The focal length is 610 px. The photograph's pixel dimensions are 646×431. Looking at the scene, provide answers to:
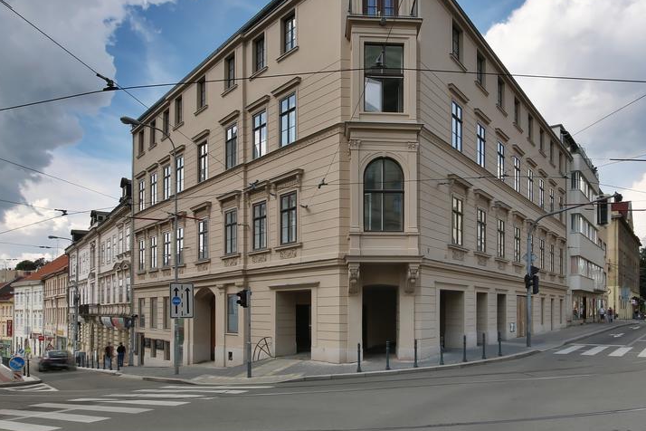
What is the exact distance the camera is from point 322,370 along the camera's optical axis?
766 inches

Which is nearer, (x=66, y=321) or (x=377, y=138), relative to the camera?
(x=377, y=138)

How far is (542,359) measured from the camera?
69.3ft

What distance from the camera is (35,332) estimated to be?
75.9m

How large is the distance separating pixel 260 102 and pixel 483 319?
14.2 meters

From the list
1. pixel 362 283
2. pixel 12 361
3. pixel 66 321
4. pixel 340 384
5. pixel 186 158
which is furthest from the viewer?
pixel 66 321

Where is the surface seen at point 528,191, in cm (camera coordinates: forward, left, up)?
(3642, -1246, 145)

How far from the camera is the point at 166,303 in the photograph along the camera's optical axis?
116 ft

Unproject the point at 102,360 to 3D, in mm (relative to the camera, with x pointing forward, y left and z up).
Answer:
(44862, 15510, -10206)

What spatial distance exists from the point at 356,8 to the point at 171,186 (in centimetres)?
1783

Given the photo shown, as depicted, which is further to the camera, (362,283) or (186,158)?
(186,158)

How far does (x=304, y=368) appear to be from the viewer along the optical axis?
2023 centimetres

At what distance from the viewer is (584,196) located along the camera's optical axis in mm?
48799

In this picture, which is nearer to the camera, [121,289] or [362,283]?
[362,283]

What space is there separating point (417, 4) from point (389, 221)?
7.87 meters

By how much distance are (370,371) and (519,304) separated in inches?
710

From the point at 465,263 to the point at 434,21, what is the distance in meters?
9.97

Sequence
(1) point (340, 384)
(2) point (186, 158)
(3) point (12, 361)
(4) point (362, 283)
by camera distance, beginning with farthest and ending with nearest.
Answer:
(2) point (186, 158) → (3) point (12, 361) → (4) point (362, 283) → (1) point (340, 384)

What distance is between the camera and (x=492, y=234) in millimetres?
29250

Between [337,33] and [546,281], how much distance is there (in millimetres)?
25850

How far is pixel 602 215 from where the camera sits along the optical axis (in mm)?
24231

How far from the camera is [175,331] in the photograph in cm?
2329

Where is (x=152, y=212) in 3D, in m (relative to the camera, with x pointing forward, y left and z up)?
(37.68, 10.26, 0.23)
